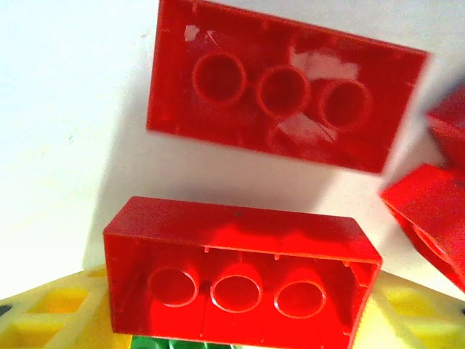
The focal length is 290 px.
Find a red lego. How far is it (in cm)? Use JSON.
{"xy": [200, 272], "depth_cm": 7.0}
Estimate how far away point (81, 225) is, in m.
0.104
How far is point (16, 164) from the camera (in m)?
0.096
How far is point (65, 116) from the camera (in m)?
0.091
